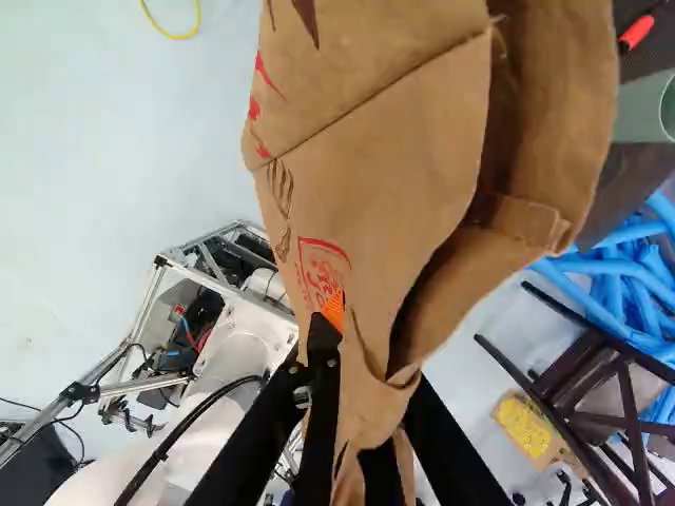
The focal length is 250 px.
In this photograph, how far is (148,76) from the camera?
0.892 metres

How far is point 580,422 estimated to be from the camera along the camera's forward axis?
804mm

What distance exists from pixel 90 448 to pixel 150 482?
2019 millimetres

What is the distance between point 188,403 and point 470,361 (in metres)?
1.324

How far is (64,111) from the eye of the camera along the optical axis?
0.912m

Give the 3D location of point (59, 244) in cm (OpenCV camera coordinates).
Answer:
(-125.9, -8.7, 106.1)

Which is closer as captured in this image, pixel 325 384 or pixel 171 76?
pixel 325 384

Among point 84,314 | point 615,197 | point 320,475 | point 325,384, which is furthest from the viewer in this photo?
point 84,314

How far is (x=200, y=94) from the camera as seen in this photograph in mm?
915

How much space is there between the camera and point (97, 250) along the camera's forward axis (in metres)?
1.083

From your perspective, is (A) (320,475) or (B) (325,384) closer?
(A) (320,475)

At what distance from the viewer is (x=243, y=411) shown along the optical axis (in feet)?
1.436

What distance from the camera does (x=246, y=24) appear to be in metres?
0.850

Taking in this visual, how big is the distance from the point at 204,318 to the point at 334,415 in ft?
2.418

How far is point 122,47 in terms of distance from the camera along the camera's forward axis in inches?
33.81

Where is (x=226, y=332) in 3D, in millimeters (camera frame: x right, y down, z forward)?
(-288, 164, 599)

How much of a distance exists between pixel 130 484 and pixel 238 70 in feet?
3.755

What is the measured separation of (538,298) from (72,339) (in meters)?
2.316

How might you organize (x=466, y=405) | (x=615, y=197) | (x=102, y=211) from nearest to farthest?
(x=615, y=197) → (x=102, y=211) → (x=466, y=405)

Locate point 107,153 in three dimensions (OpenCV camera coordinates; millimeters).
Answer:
(-953, -439, 972)

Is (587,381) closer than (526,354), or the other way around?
(587,381)

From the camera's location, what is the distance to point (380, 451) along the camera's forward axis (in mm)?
90

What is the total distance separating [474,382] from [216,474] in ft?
5.248
